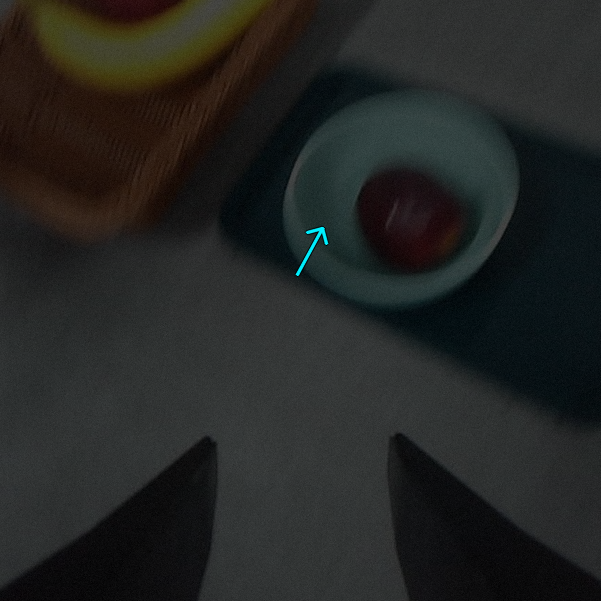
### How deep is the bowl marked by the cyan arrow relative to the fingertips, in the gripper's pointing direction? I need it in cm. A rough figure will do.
25

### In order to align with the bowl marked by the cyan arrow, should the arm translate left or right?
right

